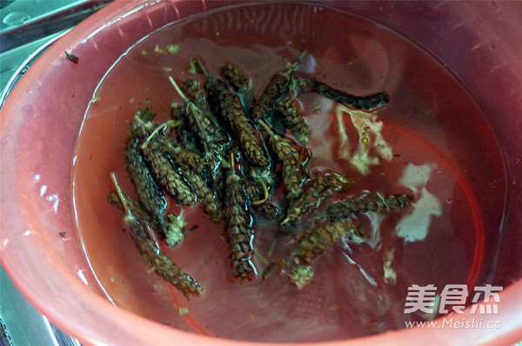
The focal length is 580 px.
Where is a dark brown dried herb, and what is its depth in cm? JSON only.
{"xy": [239, 228], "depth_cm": 31.2}
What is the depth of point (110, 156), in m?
0.344
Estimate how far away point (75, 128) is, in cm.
34.1
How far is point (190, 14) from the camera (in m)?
0.363
